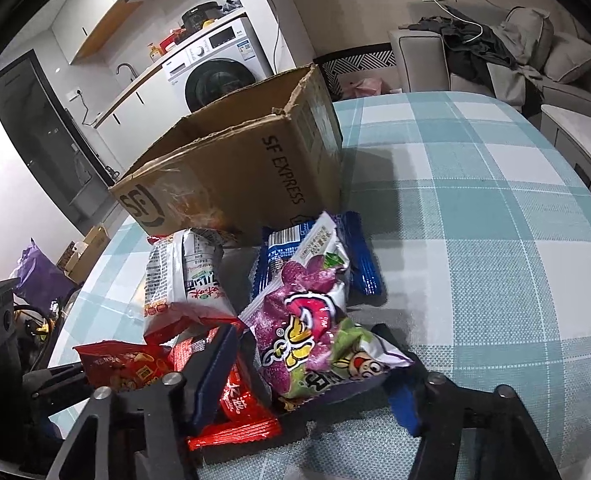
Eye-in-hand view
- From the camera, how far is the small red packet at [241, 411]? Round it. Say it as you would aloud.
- Ten centimetres
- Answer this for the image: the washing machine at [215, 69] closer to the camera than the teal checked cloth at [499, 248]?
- No
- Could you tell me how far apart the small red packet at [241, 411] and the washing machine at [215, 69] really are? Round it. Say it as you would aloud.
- One hundred fifty-two centimetres
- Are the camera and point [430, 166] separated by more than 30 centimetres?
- No
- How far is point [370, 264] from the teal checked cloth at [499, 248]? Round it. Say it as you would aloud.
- Nine centimetres
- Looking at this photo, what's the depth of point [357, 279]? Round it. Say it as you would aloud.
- Fifteen centimetres
